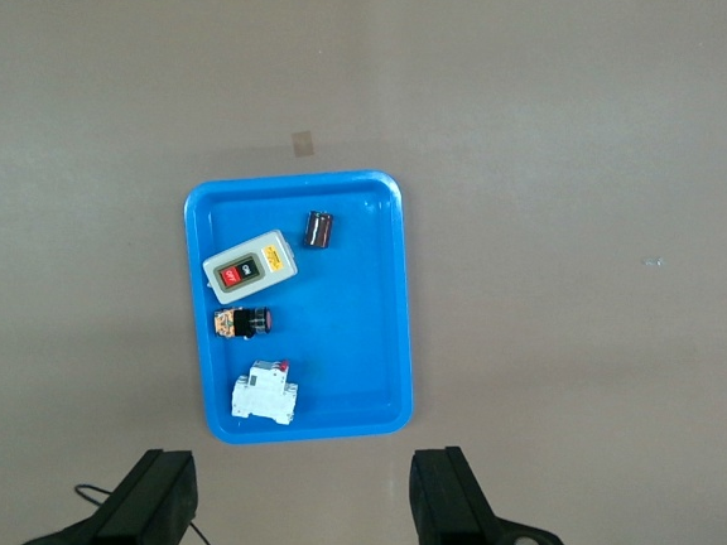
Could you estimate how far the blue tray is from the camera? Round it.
64 cm

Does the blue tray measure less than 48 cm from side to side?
yes

